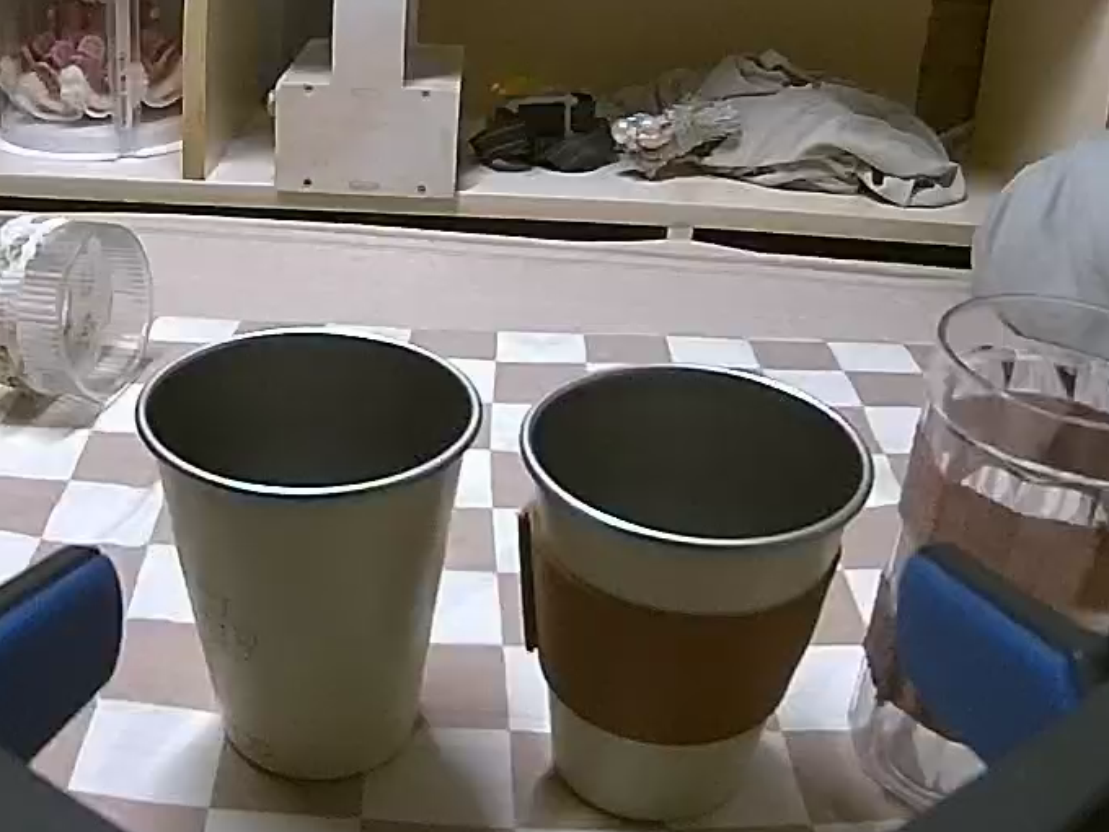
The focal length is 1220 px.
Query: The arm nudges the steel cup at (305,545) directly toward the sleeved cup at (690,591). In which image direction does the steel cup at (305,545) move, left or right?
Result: Right.
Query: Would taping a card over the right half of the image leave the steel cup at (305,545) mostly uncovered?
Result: Yes.
